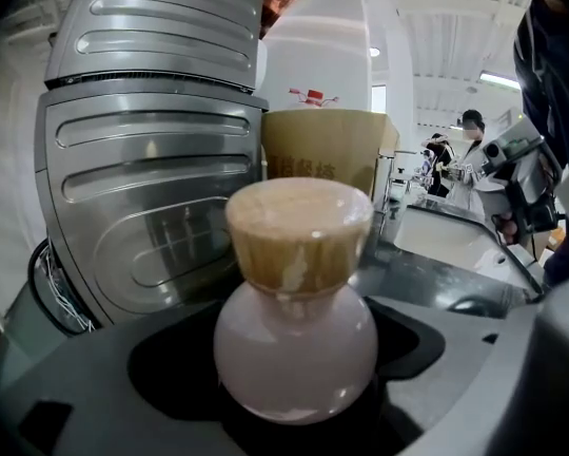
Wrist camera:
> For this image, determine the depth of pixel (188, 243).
35 centimeters
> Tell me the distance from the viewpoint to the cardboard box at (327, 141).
48 centimeters
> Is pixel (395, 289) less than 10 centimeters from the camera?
no
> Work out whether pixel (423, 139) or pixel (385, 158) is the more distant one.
pixel (423, 139)
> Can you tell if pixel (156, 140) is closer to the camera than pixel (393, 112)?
yes
